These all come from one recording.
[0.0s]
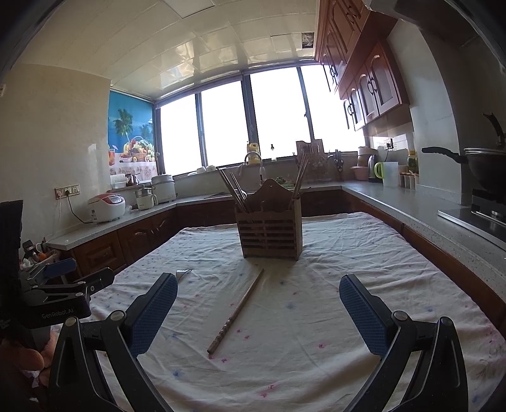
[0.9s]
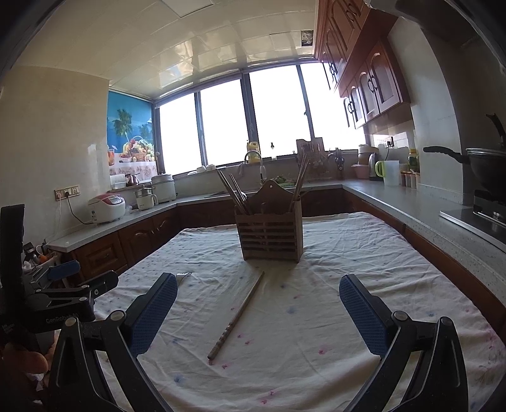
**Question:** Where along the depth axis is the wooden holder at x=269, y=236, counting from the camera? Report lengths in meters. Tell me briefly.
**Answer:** About 0.44 meters.

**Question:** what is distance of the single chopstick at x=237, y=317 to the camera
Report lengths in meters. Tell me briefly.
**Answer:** Approximately 0.27 meters.

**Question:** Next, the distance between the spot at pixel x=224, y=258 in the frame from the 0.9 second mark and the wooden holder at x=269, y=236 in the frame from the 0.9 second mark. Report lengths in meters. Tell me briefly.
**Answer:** Straight line: 0.15 meters.

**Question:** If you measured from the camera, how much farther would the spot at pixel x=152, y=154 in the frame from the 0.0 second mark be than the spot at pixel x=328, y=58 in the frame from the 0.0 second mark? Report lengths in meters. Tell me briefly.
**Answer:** Depth difference is 0.96 meters.

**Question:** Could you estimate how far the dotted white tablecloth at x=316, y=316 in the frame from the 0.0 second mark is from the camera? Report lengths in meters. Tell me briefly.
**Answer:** About 0.24 meters from the camera.

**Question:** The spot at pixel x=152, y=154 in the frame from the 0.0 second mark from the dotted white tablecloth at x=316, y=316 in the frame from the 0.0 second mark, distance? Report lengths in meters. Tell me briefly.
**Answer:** Best guess: 2.69 meters.

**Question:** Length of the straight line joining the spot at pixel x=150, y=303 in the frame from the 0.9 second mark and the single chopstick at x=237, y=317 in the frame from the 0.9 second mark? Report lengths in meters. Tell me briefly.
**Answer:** About 0.23 meters, straight-line.

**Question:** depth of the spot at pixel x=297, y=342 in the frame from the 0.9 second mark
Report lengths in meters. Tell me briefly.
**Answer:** That's 0.21 meters.

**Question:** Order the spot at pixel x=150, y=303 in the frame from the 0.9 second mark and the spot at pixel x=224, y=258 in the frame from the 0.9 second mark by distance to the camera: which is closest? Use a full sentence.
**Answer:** It looks like the spot at pixel x=150, y=303 in the frame from the 0.9 second mark is nearer.

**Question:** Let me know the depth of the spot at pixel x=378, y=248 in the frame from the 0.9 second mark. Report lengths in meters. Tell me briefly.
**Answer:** Roughly 0.41 meters from the viewpoint.

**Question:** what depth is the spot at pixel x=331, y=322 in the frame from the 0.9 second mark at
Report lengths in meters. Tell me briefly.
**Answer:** The depth is 0.23 meters.

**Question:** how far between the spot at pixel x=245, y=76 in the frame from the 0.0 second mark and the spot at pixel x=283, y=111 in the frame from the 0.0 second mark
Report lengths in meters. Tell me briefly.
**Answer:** Around 0.69 meters, point to point.

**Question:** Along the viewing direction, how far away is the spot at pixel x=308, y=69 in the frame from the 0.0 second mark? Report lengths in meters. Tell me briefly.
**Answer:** It's about 1.79 meters away.

